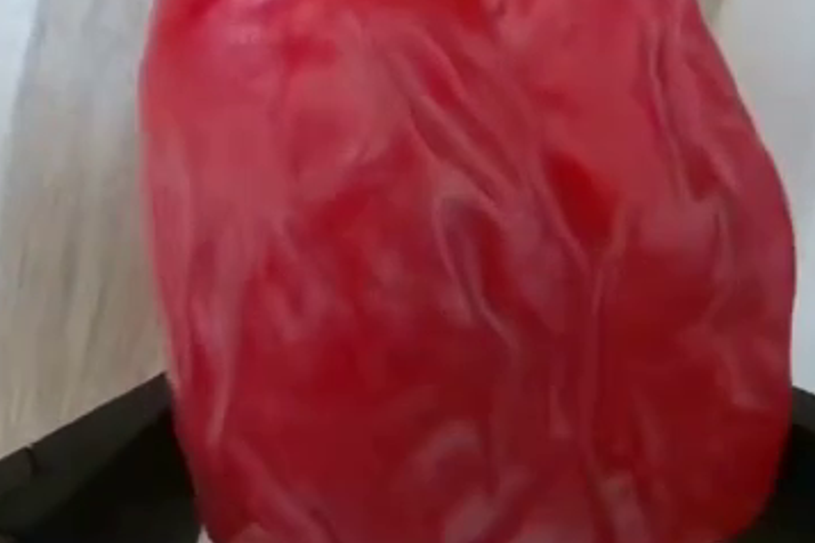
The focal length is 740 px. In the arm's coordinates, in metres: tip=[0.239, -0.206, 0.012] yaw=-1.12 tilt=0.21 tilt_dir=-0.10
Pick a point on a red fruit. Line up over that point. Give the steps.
Red fruit: pixel (464, 252)
Going straight down, the gripper lands at: (447, 387)
Gap right in the picture: about -0.006 m, after correcting for the viewing angle (in raw pixels, the point is right of the landing spot)
Gap up in the picture: about 0.026 m
Picture right, in the arm's axes = (cos(yaw), sin(yaw)) = (cos(-1.12), sin(-1.12)) = (0.436, -0.900)
Picture up, in the arm's axes = (-sin(yaw), cos(yaw)) = (0.900, 0.436)
Move = gap right * picture right + gap up * picture up = -0.006 * (0.436, -0.900) + 0.026 * (0.900, 0.436) = (0.021, 0.017) m
New position = tip + move = (0.239, -0.206) + (0.021, 0.017) = (0.260, -0.189) m
Length of the move = sqrt(0.021^2 + 0.017^2) = 0.027 m
Lined up before moving (within 0.02 m)? 0.027 >= 0.02, so no
